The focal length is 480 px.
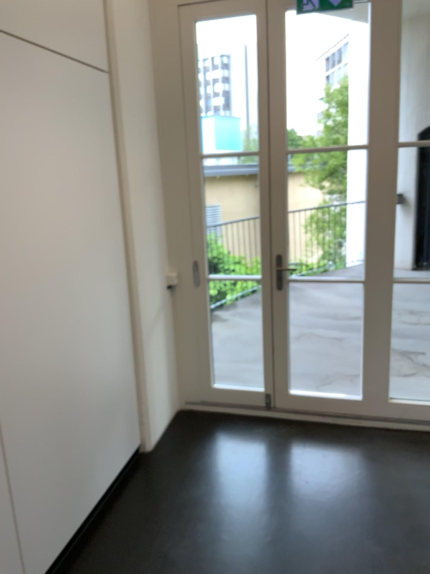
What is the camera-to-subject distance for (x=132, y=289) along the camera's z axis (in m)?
2.74

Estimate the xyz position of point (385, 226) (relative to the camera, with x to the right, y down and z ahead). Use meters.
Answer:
(0.99, -0.31, 2.81)

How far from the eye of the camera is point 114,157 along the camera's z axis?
8.34 feet

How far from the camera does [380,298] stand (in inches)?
114

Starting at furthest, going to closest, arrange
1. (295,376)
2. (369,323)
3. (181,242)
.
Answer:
(295,376)
(181,242)
(369,323)

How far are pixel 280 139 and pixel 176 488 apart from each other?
2.04 metres

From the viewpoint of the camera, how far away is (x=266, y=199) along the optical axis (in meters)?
2.93

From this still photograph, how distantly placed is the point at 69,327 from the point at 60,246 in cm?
36

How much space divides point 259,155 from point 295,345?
203cm

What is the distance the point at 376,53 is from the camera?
263 cm

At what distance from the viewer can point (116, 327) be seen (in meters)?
2.59

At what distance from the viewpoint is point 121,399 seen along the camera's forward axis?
104 inches

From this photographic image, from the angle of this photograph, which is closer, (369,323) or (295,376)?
(369,323)

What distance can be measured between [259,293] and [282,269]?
212mm

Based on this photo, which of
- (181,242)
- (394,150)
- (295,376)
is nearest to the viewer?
(394,150)

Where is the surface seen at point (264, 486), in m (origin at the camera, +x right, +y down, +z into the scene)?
(0.26, 1.08, 2.54)

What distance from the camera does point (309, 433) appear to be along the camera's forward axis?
3041 millimetres

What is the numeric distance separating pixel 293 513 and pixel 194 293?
1458 millimetres

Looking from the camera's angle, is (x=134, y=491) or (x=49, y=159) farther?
(x=134, y=491)

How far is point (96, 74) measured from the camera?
2324 mm

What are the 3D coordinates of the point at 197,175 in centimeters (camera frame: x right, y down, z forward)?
(-11, -67, 306)

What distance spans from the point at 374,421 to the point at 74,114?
2474mm
